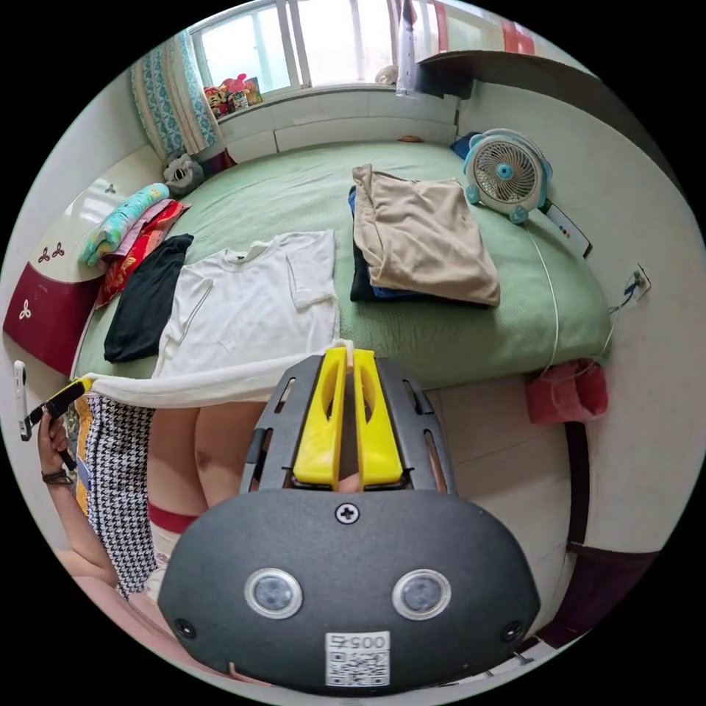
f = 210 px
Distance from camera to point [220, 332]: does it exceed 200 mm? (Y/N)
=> Y
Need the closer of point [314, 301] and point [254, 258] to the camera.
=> point [314, 301]
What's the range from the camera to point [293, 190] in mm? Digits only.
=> 640
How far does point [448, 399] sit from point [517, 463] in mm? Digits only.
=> 458
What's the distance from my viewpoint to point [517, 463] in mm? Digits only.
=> 673
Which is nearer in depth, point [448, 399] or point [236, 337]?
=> point [236, 337]
